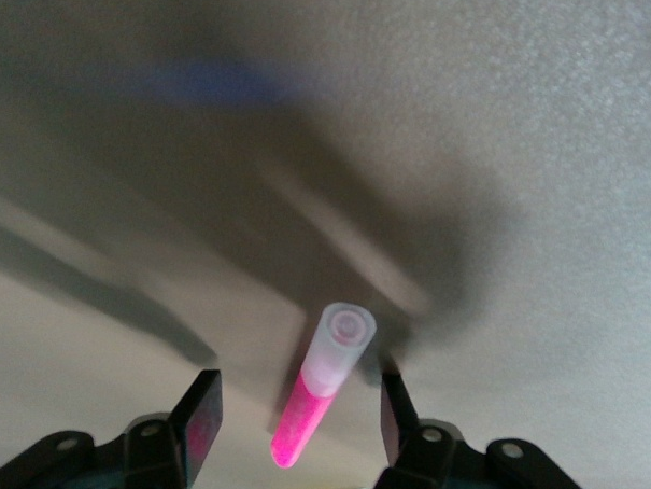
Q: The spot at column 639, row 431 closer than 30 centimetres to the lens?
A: Yes
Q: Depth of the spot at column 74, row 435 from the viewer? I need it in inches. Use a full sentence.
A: In this image, the depth of the spot at column 74, row 435 is roughly 4.2 inches.
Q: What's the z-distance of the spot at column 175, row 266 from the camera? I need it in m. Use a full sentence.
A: The depth of the spot at column 175, row 266 is 0.114 metres.
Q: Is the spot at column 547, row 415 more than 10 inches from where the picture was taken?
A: No
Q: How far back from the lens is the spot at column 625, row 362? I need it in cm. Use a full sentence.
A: Along the camera's viewing axis, the spot at column 625, row 362 is 12.3 centimetres out.
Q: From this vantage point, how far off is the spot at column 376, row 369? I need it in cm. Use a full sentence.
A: The spot at column 376, row 369 sits 14.5 centimetres from the camera.
